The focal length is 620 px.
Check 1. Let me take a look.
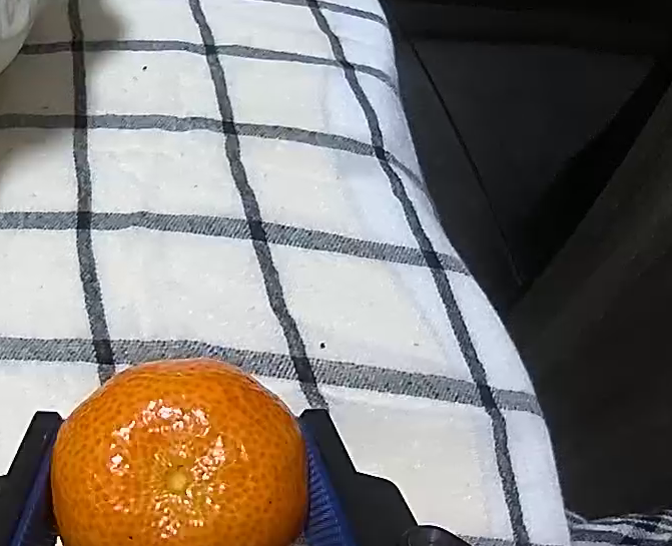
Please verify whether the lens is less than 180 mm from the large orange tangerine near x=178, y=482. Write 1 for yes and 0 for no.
1
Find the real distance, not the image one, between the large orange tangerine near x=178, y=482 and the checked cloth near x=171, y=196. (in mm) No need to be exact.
about 147 mm
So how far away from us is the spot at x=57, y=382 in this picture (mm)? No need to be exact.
about 170 mm
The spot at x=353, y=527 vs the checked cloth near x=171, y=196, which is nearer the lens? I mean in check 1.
the spot at x=353, y=527
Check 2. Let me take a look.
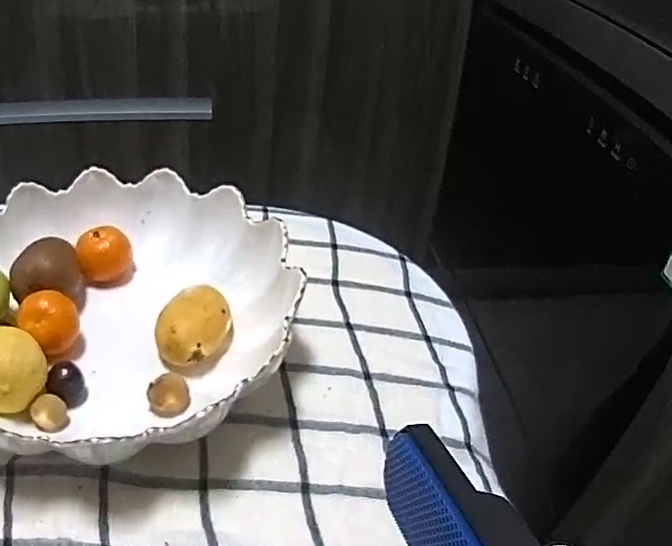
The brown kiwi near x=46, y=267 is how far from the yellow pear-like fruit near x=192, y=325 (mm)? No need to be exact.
about 121 mm
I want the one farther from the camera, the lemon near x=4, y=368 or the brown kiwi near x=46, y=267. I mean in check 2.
the brown kiwi
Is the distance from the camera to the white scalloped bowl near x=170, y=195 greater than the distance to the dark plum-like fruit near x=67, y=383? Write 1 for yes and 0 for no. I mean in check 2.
1
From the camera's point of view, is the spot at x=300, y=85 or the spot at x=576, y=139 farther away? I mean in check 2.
the spot at x=300, y=85
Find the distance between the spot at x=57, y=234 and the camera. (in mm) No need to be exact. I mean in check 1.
about 199 mm
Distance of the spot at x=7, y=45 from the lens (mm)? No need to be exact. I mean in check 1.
about 193 mm
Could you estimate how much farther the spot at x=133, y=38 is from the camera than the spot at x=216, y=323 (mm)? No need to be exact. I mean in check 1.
about 72 mm
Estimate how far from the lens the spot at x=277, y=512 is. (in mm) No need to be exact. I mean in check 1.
about 92 mm
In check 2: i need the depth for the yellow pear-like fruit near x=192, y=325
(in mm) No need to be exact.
about 406 mm
